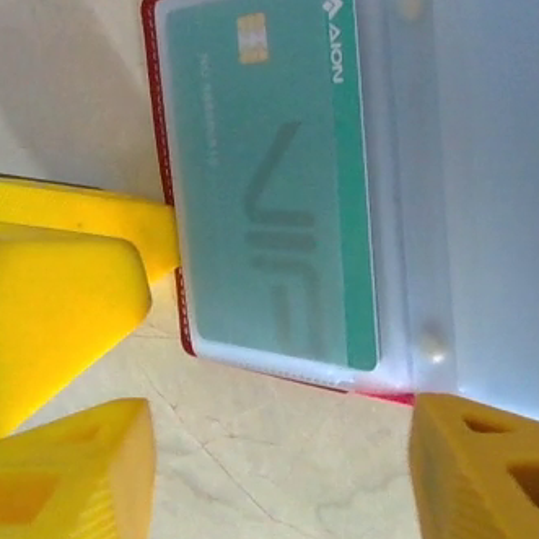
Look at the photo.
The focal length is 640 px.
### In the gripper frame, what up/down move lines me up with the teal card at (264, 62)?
Move the gripper 3.5 centimeters up.

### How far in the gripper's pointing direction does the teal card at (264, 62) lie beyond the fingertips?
The teal card at (264, 62) is 7.5 centimeters ahead.

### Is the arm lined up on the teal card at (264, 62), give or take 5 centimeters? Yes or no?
Yes.

